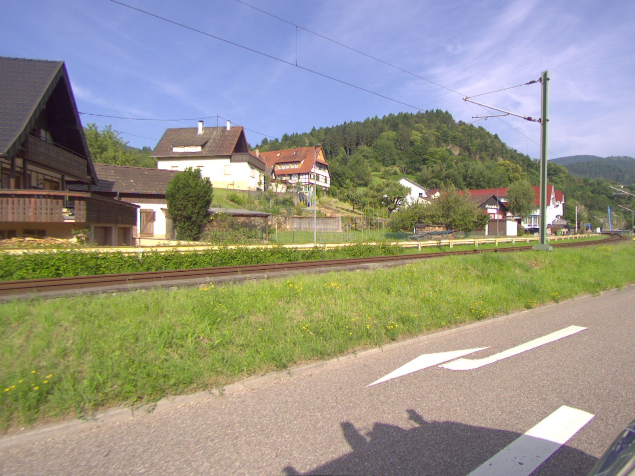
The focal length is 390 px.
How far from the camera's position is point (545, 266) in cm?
1382

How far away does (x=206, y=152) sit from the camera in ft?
186

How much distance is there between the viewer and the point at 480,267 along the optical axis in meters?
10.6

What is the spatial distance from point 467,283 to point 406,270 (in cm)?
139

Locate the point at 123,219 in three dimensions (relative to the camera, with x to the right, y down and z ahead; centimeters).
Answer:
(-1116, -105, 2272)

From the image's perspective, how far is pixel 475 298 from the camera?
7732mm

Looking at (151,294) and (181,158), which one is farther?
(181,158)

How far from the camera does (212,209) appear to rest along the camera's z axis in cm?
3191

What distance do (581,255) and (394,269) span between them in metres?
10.7

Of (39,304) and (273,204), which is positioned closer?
(39,304)

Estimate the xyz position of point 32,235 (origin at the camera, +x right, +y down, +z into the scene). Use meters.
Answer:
(-12.40, -0.11, 17.25)

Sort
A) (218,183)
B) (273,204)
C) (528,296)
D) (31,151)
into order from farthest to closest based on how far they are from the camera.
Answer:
(218,183) > (273,204) > (31,151) > (528,296)

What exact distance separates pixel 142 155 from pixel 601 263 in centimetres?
5453

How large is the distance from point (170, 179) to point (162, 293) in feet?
72.6

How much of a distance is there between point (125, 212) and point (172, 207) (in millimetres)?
3655

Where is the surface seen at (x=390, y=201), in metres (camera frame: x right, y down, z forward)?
(11.87, -5.77, 63.82)

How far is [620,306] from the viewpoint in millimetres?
8733

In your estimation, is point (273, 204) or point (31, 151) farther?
point (273, 204)

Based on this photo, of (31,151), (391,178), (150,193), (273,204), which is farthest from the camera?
(391,178)

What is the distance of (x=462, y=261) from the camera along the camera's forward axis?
34.5 feet

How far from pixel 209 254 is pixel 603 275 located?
13420mm

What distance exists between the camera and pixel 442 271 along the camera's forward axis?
9.45m

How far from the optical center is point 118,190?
2796cm
